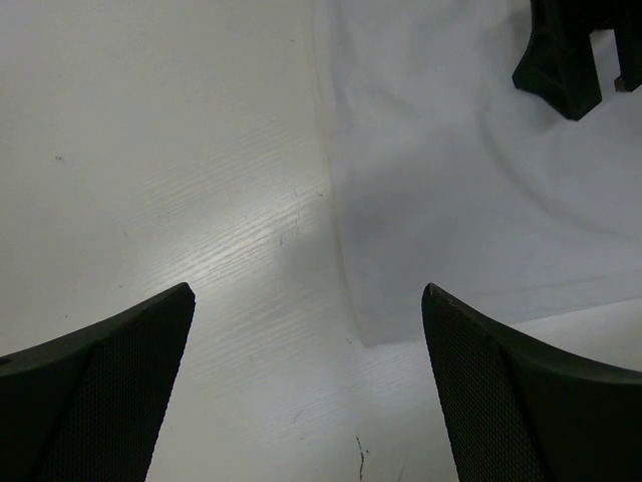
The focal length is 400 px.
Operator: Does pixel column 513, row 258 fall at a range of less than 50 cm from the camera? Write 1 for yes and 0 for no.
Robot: 1
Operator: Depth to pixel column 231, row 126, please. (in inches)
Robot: 12.6 in
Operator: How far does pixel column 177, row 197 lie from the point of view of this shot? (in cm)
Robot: 32.3 cm
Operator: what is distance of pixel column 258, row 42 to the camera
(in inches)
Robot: 12.4 in
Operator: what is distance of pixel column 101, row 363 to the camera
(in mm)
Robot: 87 mm
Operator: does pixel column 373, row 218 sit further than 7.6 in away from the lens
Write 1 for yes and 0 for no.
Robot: 1
